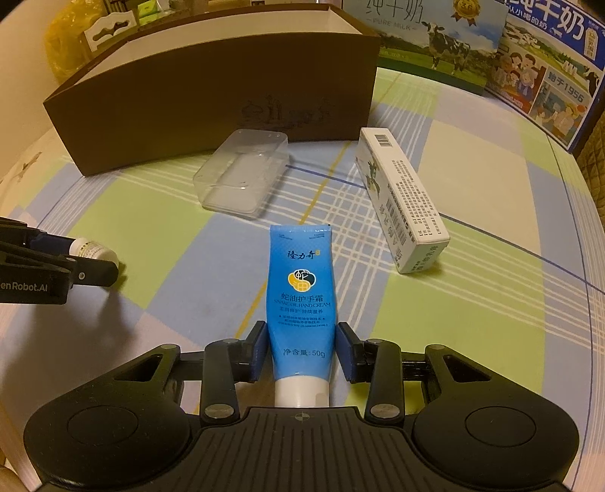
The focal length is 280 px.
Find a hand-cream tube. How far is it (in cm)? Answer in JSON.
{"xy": [301, 303], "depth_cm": 14.9}
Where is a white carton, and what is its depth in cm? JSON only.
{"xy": [416, 234], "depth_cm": 16.5}
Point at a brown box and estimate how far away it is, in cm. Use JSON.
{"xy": [171, 89], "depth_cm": 20.0}
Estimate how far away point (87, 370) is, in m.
0.150
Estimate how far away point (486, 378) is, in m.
0.065
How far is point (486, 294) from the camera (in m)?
0.183
